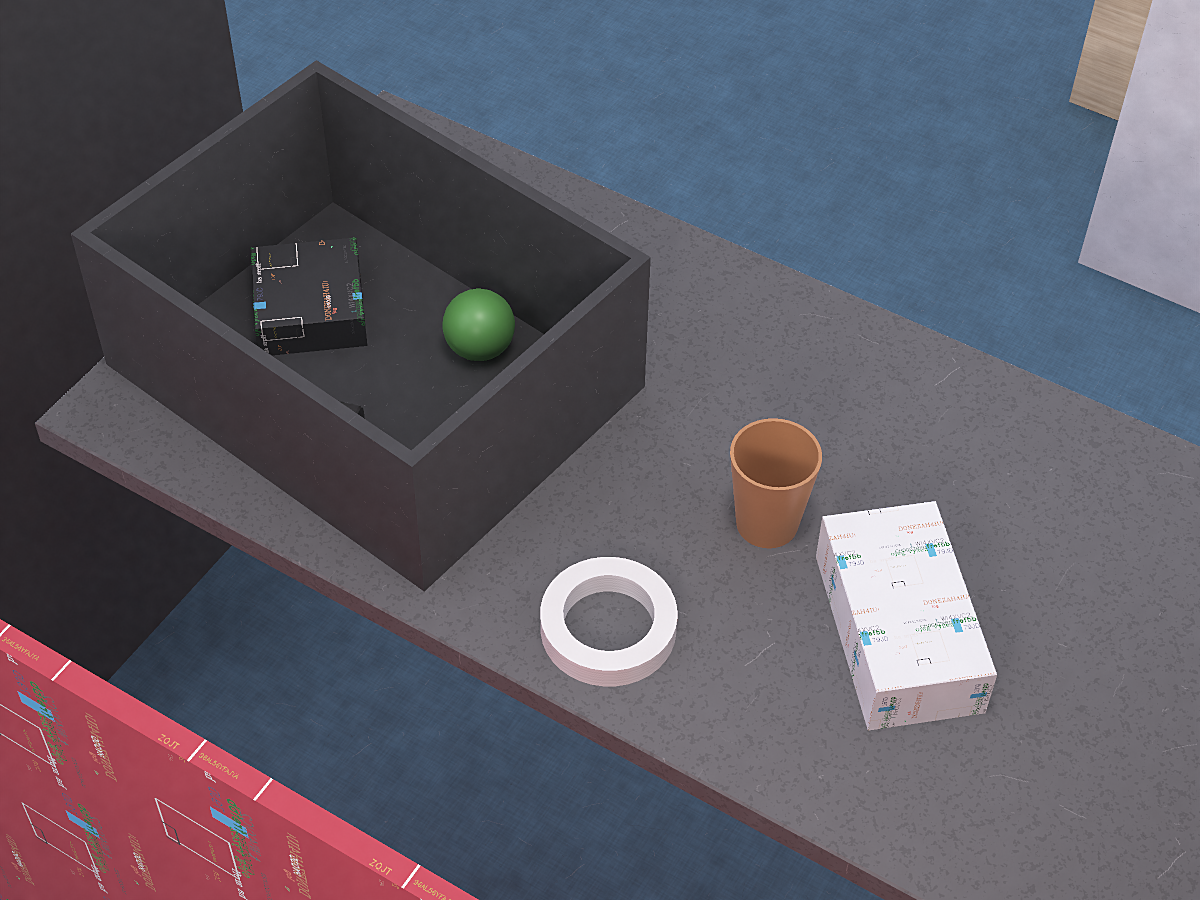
Operator: What distance separates the ball @ (478, 324) from the camera? Round it. Use a full sentence.
Robot: The ball @ (478, 324) has a depth from the camera of 1.8 meters.
Operator: How much farther than point (410, 580) is point (212, 545) from the camera? Round it. Use a full sentence.
Robot: Along the viewing axis, point (212, 545) lies beyond point (410, 580) by 1.0 meters.
Operator: Looking at this photo, what's the depth of the box @ (308, 296)? Round it. Use a full sentence.
Robot: Looking through the camera, the box @ (308, 296) is about 1.8 meters away.
Operator: the depth at point (262, 401)? Round it. Use a full sentence.
Robot: Point (262, 401) appears at a camera distance of 1.7 meters.
Operator: Work out whether point (272, 81) or the cup @ (772, 465) is the more distant one. Use a full sentence.
Robot: Of point (272, 81) and the cup @ (772, 465), the more remote from the camera is point (272, 81).
